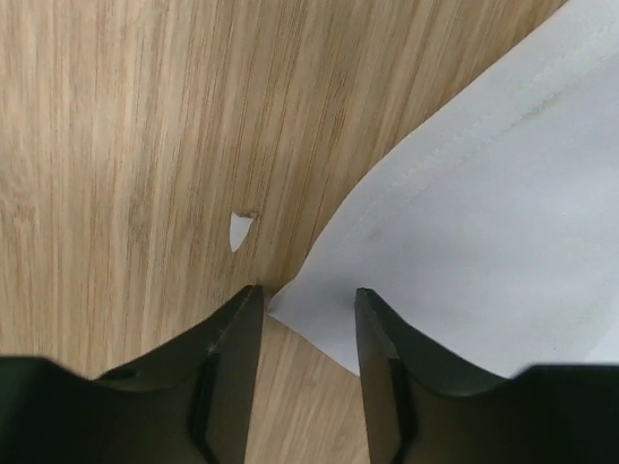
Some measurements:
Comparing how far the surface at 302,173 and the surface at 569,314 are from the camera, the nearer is the surface at 302,173.
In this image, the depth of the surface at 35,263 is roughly 14 cm.
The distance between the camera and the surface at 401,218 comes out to 14 cm.
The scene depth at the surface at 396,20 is 12 cm.
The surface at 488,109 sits 13 cm from the camera.
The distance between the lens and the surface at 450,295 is 16 cm.
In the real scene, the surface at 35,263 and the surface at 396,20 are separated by 13 cm, point to point.
